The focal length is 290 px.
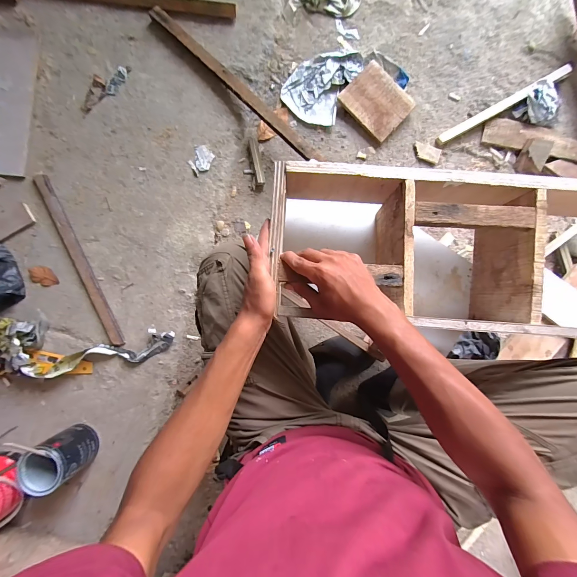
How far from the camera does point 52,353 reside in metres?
0.781

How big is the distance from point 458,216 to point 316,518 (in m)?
0.413

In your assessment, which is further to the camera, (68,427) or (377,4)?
(377,4)

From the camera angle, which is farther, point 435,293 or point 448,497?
point 435,293

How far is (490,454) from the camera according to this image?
0.977 feet

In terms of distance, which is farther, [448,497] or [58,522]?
[58,522]

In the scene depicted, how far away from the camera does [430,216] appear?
0.418 meters

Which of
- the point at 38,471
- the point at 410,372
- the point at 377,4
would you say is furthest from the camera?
the point at 377,4

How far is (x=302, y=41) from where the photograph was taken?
0.849m

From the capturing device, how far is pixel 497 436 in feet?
0.993

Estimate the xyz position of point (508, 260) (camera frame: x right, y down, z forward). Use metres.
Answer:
(0.355, -0.045, 0.464)

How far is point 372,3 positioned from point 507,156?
59.7 cm

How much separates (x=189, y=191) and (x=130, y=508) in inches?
28.15

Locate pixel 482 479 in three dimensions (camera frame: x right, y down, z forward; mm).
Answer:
(206, 203, 305)

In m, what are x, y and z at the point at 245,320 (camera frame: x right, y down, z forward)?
(-0.054, 0.040, 0.362)

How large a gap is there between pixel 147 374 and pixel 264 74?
0.906 m

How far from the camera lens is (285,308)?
1.332 ft

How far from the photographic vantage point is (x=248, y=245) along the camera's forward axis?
0.373 meters

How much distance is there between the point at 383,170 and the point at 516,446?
37.1 cm

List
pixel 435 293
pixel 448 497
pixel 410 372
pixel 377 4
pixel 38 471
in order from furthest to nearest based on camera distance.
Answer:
pixel 377 4 → pixel 38 471 → pixel 435 293 → pixel 448 497 → pixel 410 372

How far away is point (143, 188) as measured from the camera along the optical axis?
0.795 meters

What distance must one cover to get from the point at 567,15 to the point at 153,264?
4.486 feet

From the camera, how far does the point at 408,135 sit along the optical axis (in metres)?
0.835
